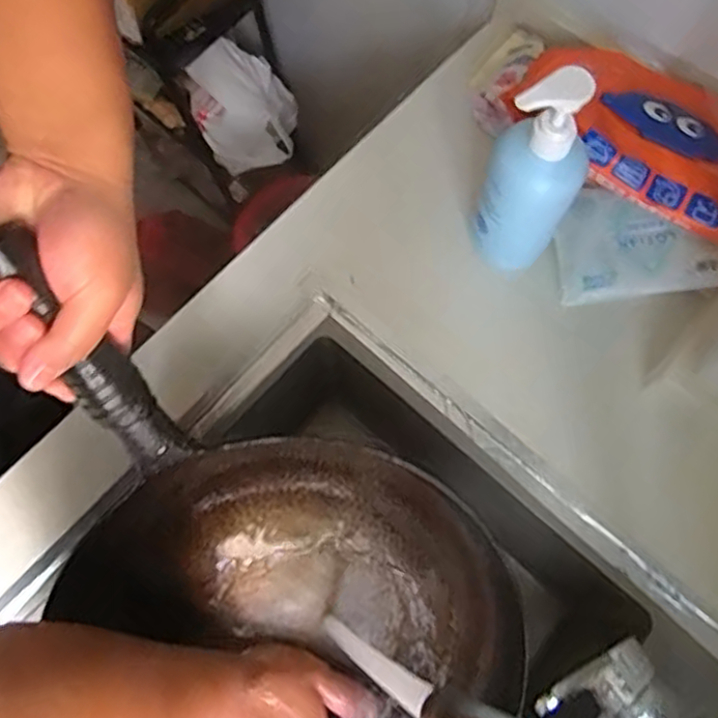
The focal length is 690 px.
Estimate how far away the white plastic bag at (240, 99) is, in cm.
107.0
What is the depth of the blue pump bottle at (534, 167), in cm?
53.5
